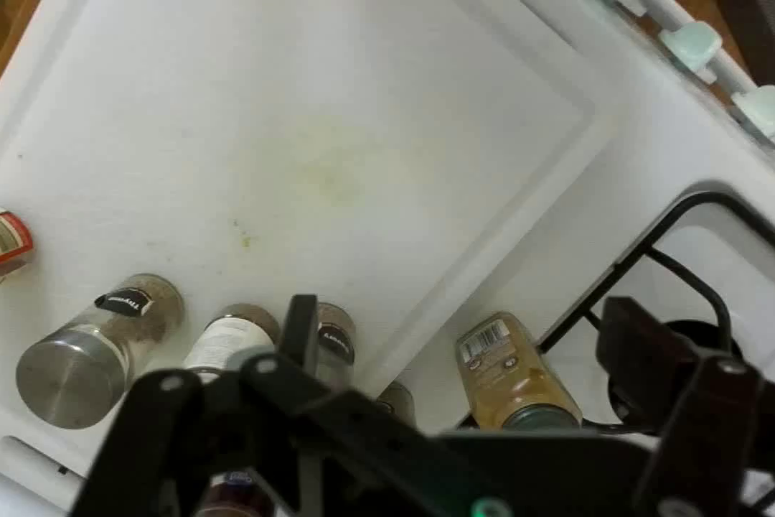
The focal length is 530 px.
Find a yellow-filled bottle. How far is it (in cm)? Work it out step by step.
Pixel: (515, 374)
Edge pixels: (471, 414), (546, 363)
Apparent span = √((546 − 471)² + (414 − 363)²) = 91 px
Actual span ≈ 5.1 cm
Depth = focal length × actual span / apparent span = 530 × 5.1 / 91 = 29.7 cm
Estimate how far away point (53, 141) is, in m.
0.295
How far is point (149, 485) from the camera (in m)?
0.081
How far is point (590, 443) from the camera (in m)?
0.094
